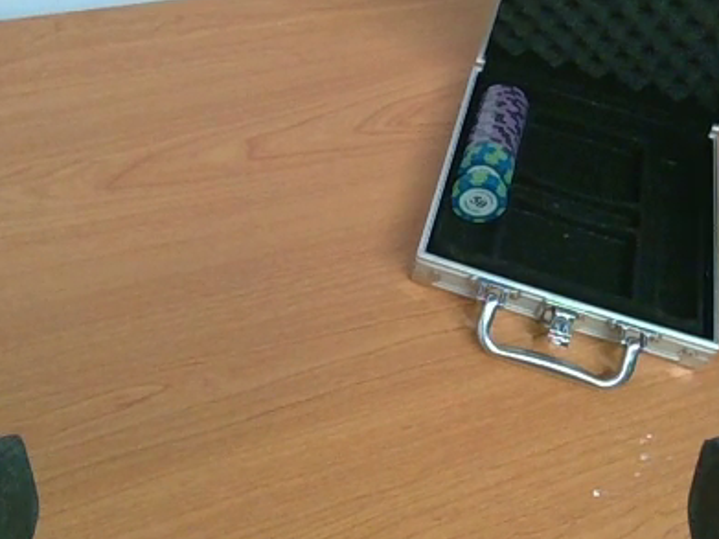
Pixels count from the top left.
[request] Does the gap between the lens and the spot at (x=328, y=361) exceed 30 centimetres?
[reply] Yes.
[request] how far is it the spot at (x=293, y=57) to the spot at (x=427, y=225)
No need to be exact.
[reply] The distance is about 23 centimetres.
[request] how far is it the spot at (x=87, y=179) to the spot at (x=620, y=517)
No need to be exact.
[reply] Straight line: 42 centimetres.
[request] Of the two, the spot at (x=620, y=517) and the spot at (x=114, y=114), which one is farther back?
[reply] The spot at (x=114, y=114) is more distant.
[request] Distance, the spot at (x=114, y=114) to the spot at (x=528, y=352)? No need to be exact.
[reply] roughly 36 centimetres
